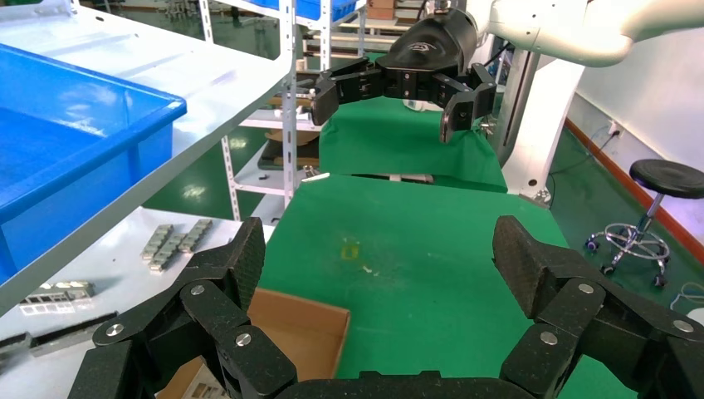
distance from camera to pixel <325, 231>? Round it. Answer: 0.75 metres
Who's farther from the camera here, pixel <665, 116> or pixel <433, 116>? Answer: pixel <665, 116>
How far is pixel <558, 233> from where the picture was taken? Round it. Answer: 0.77 metres
